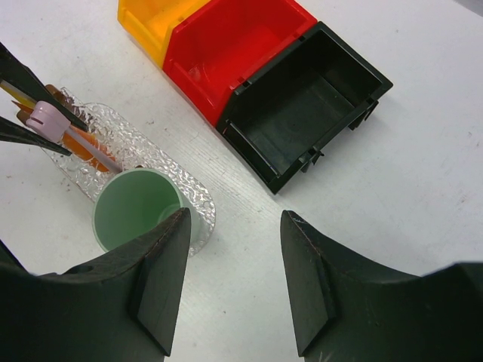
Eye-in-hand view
> fingertips to the pale green cup, forward component along the approach axis only, in cm?
Approx. 11.1 cm.
> What is the depth gap between the gripper fingertips and the orange-yellow bin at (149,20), along the approach direction only, in cm?
41.9 cm in the pointing direction.
> How far left or right should I steer the arm to line up with the orange-yellow bin, in cm?
Probably 14.2 cm to the left.
